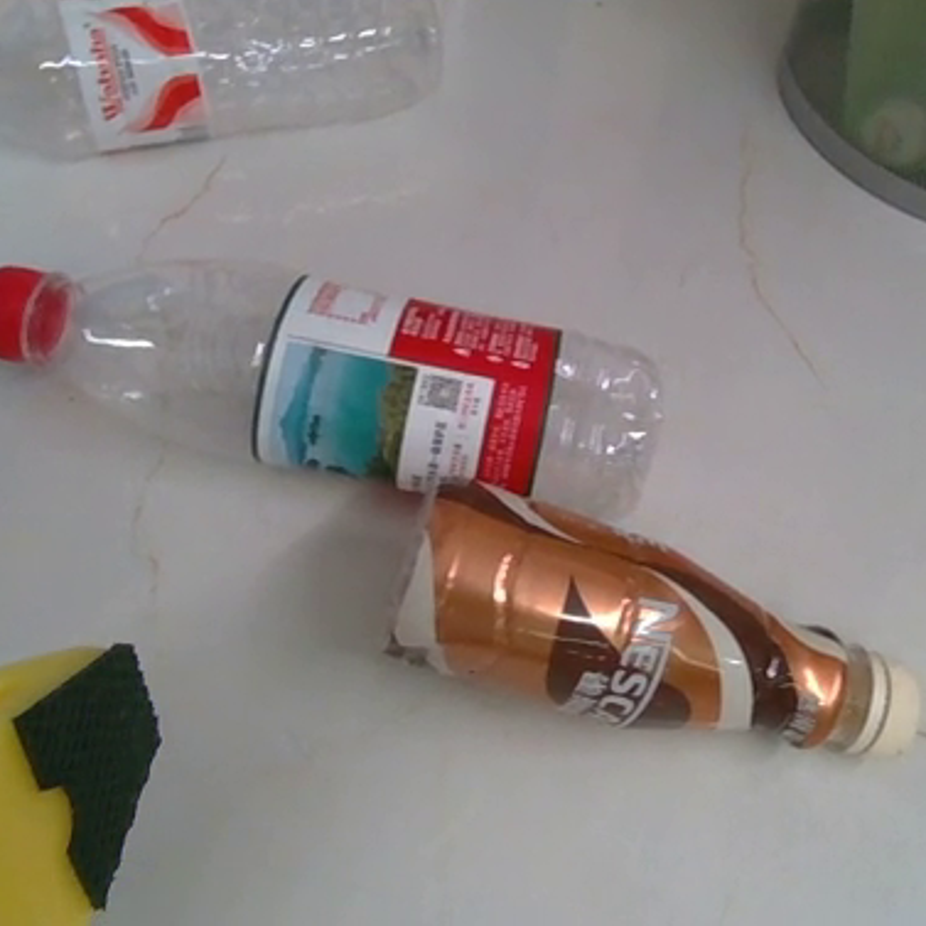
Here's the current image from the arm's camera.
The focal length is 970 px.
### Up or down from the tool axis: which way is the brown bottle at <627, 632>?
down

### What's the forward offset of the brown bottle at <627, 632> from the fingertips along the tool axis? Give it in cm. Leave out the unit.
13.4

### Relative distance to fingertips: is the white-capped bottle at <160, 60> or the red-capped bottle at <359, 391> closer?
red-capped bottle

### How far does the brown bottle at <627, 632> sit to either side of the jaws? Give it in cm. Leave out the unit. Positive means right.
0.4

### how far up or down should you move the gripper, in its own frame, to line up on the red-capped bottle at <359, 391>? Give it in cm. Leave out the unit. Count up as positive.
-7.5

